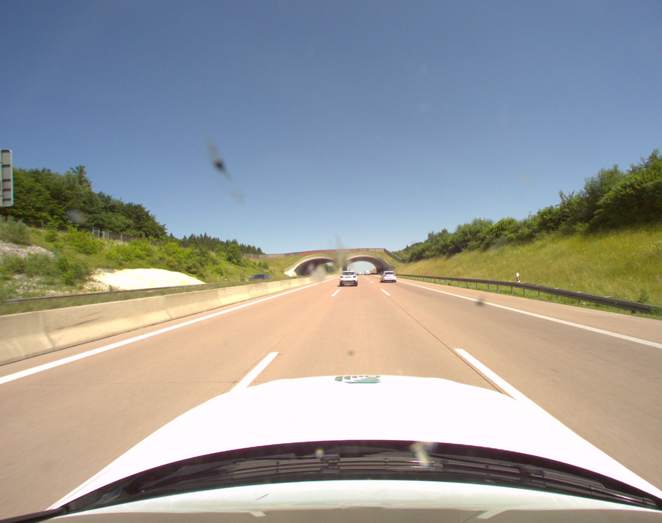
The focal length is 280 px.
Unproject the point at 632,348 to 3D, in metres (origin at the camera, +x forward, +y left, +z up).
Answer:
(4.66, -5.52, -1.57)

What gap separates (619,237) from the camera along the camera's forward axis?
17.0 m

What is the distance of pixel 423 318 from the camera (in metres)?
8.50

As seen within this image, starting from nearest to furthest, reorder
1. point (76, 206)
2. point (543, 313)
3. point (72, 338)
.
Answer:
point (72, 338) → point (543, 313) → point (76, 206)

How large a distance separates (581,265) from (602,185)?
1248cm

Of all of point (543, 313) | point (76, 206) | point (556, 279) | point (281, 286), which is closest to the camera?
point (543, 313)

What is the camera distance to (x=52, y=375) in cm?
465

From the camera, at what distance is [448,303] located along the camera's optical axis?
12.1 m

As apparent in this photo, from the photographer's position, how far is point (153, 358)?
5.28 meters

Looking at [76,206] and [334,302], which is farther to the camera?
[76,206]

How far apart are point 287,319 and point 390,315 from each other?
332 cm

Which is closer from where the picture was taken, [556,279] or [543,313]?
[543,313]

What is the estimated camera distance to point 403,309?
1054 cm

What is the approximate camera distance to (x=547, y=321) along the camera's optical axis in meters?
7.32

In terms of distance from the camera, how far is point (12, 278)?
1150 inches

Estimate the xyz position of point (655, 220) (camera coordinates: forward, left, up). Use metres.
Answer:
(17.48, -22.13, 2.78)

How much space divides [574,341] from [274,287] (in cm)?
1875

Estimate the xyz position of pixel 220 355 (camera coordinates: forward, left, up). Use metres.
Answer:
(5.32, 1.99, -1.70)

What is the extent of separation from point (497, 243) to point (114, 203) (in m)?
93.1

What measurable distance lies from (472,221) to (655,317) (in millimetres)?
51810

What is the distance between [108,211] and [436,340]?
9778 centimetres

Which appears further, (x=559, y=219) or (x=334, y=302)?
(x=559, y=219)

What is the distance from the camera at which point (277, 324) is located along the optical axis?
8.16 meters
